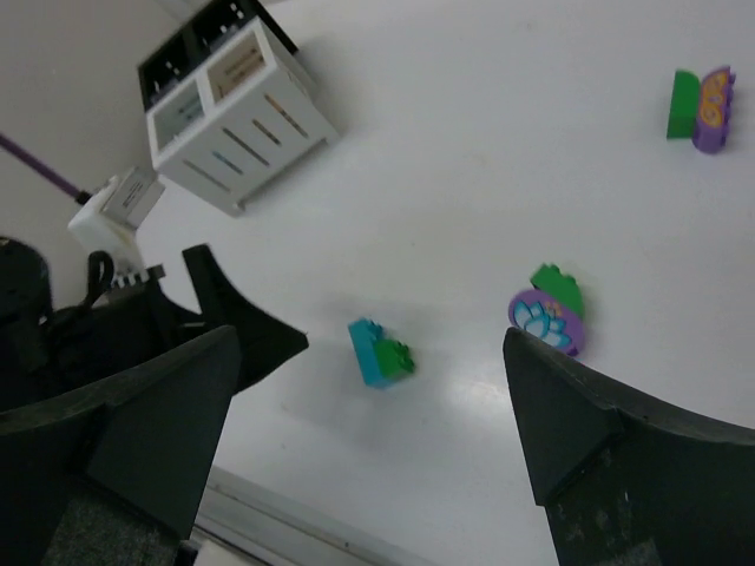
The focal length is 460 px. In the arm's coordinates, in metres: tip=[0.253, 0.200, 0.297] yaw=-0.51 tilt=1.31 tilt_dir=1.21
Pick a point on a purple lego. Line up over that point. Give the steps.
Purple lego: at (716, 91)
Going straight down, the gripper lands at: (547, 422)
Offset right in the picture ≈ 0.169 m
Offset up in the picture ≈ 0.242 m
Picture right, in the arm's axes = (cos(yaw), sin(yaw)) = (cos(-0.51), sin(-0.51)) = (0.873, -0.488)
Picture up, in the arm's axes = (-sin(yaw), cos(yaw)) = (0.488, 0.873)
Move = offset right × picture right + offset up × picture up = 0.169 × (0.873, -0.488) + 0.242 × (0.488, 0.873) = (0.266, 0.129) m
Goal = tip + move = (0.253, 0.200) + (0.266, 0.129) = (0.519, 0.329) m
Distance to move = √(0.266² + 0.129²) = 0.296 m
Already lined up (within 0.02 m)? 0.296 ≥ 0.02, so no
